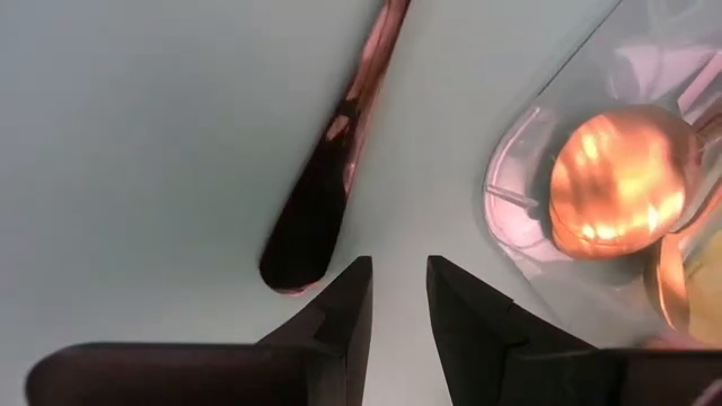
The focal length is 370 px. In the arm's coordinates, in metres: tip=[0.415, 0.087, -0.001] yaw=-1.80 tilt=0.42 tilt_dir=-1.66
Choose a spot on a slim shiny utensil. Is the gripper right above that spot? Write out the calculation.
Slim shiny utensil: pixel (305, 235)
Going straight down, the gripper lands at: (379, 254)
Gap right in the picture ≈ -0.025 m
Gap up in the picture ≈ 0.011 m
Picture right, in the arm's axes = (cos(yaw), sin(yaw)) = (cos(-1.80), sin(-1.80)) = (-0.227, -0.974)
Picture up, in the arm's axes = (-sin(yaw), cos(yaw)) = (0.974, -0.227)
Move = gap right × picture right + gap up × picture up = -0.025 × (-0.227, -0.974) + 0.011 × (0.974, -0.227) = (0.016, 0.022) m
Goal = tip + move = (0.415, 0.087) + (0.016, 0.022) = (0.431, 0.109) m
Length of the move = √(0.016² + 0.022²) = 0.027 m
Lined up (within 0.02 m)? 0.027 ≥ 0.02, so no
